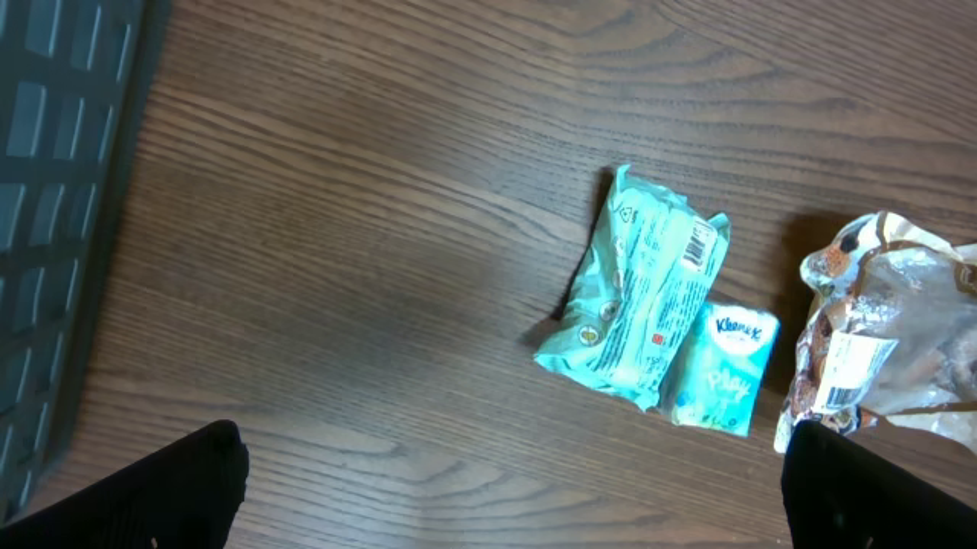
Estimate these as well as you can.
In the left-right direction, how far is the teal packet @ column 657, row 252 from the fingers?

Right 0.091 m.

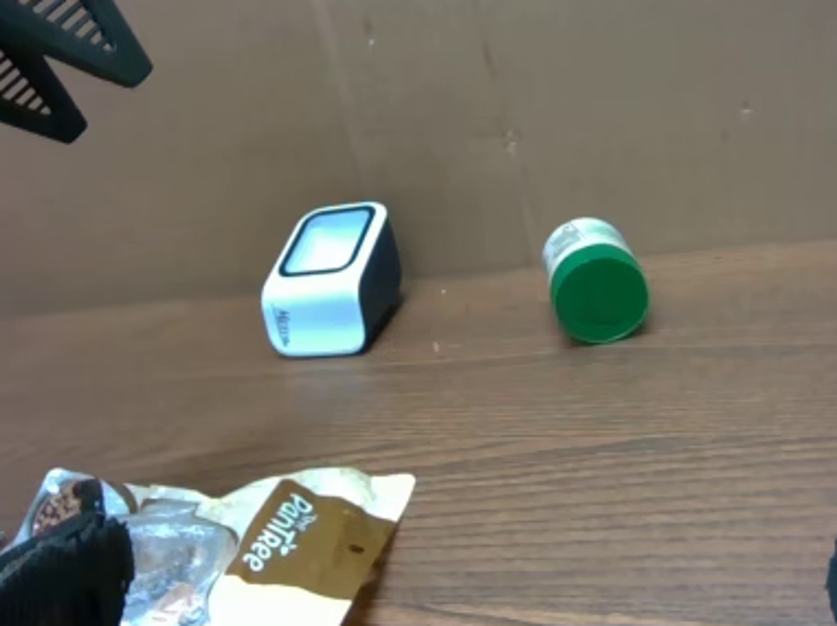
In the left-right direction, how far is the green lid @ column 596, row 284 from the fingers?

Right 0.066 m.

